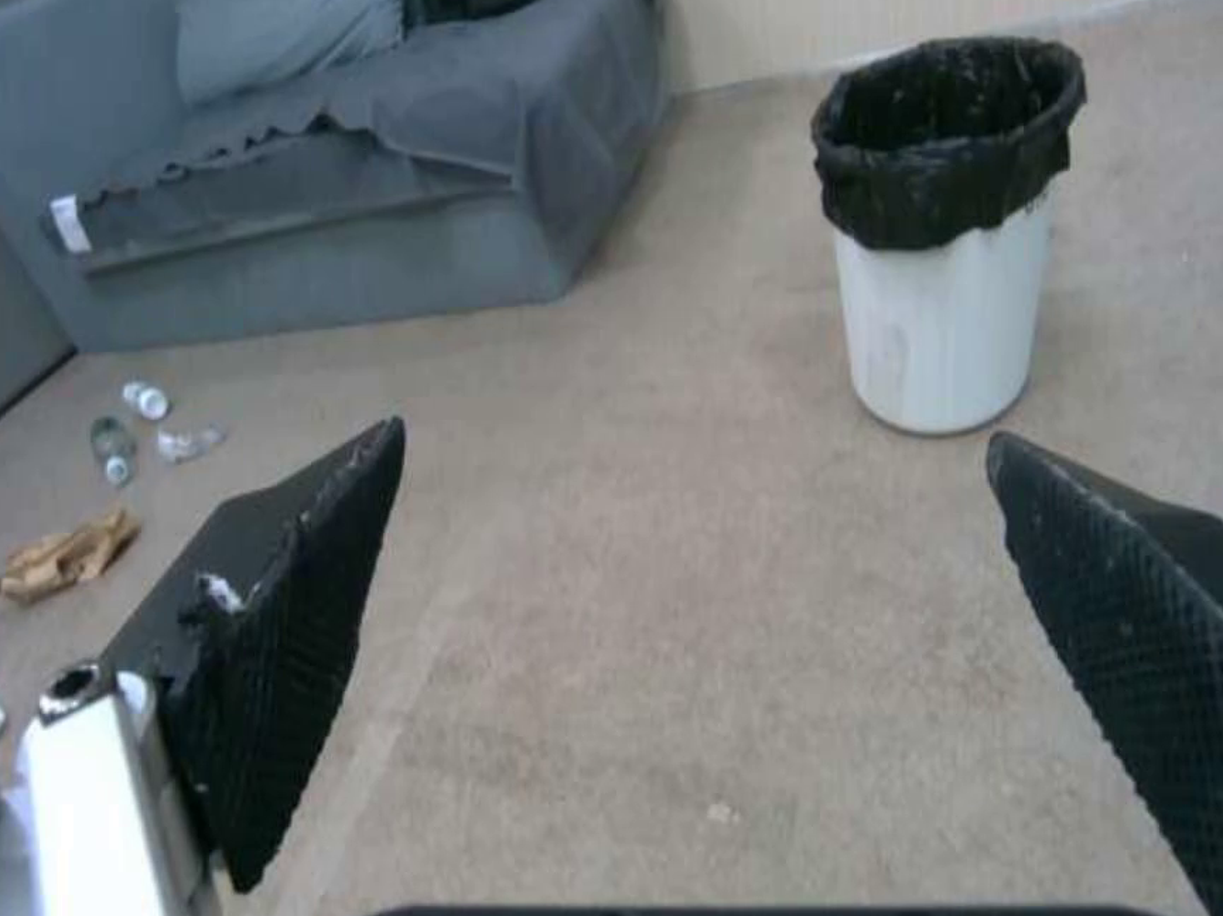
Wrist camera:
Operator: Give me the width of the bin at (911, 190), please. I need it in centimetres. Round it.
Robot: Probably around 22 centimetres.
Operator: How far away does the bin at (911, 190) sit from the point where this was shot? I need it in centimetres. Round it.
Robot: I'd say 63 centimetres.
